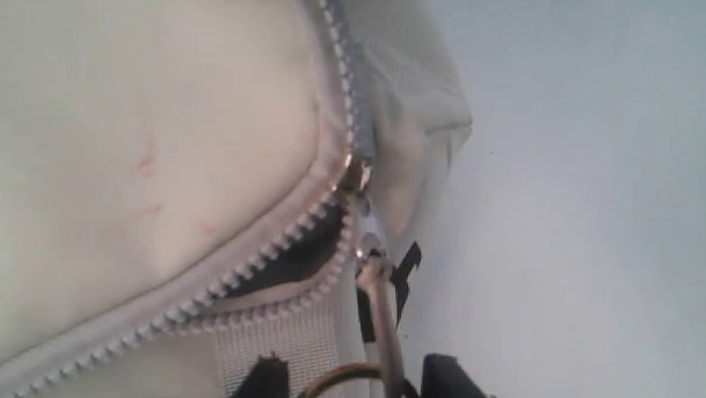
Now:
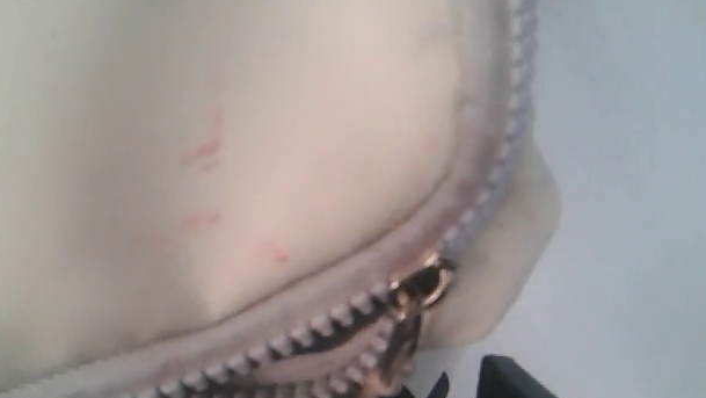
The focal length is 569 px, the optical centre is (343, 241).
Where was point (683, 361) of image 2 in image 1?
[653, 213]
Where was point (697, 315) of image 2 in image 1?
[668, 170]
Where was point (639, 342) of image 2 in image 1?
[608, 201]
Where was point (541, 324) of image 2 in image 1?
[511, 195]
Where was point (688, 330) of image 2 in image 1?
[658, 185]
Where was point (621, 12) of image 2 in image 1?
out of view
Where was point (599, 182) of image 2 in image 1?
[564, 60]
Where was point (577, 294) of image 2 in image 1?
[545, 165]
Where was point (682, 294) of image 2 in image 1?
[652, 153]
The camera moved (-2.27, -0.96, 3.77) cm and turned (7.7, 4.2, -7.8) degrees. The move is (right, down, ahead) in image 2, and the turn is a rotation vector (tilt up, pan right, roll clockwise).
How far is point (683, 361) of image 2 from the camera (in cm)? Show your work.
Same point in image 1: (653, 213)
Lens distortion: small
Corrected for the turn = (653, 213) rotated by (-7.7, -4.2, 7.8) degrees = (599, 327)
Shift in x = 599 − 683 = -84 px
Pixels from centre = 599 − 343 = 256 px
Depth = (focal length × move right − pixels from centre × move ahead) / shift = (569 × (-2.27) − 256 × 3.77) / (-84) = (-1291.63 − 965.12) / (-84) = -2256.75 / (-84) = 26.9 cm
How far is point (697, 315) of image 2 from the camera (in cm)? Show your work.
Same point in image 1: (668, 170)
Lens distortion: small
Corrected for the turn = (668, 170) rotated by (-7.7, -4.2, 7.8) degrees = (615, 288)
Shift in x = 615 − 697 = -82 px
Pixels from centre = 615 − 343 = 272 px
Depth = (focal length × move right − pixels from centre × move ahead) / shift = (569 × (-2.27) − 272 × 3.77) / (-82) = (-1291.63 − 1025.44) / (-82) = -2317.07 / (-82) = 28.3 cm
